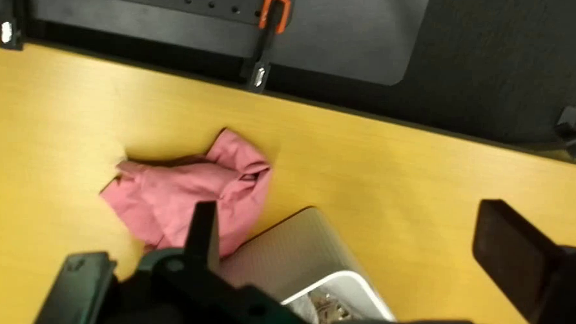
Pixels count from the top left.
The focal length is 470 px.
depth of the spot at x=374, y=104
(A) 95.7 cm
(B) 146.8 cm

(B)

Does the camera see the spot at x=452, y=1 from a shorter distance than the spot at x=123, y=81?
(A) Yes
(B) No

(B)

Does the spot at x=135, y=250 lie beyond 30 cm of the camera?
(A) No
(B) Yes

(B)

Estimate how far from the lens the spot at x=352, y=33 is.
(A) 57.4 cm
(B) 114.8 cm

(A)

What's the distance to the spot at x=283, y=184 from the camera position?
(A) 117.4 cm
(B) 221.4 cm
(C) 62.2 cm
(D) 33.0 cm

(C)

